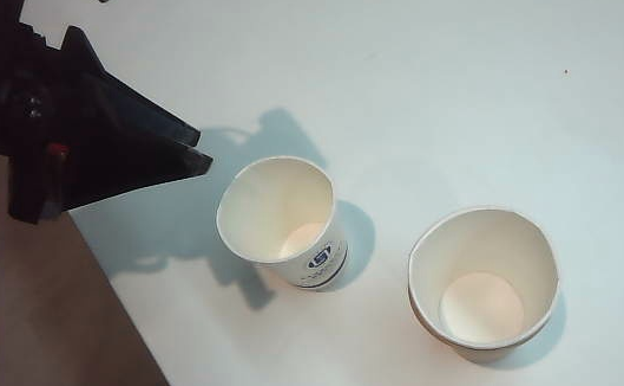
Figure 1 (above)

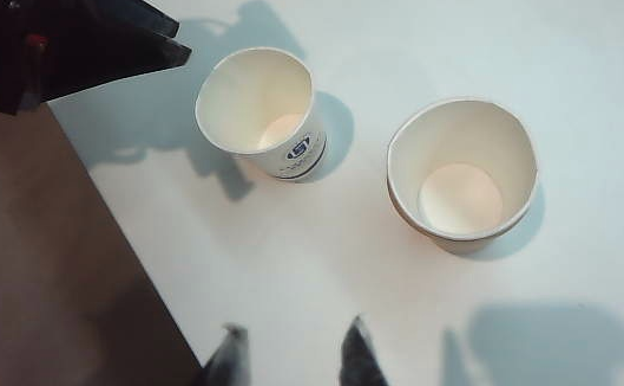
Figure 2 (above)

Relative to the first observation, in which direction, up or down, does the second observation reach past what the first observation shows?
down
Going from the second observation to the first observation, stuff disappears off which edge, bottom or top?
bottom
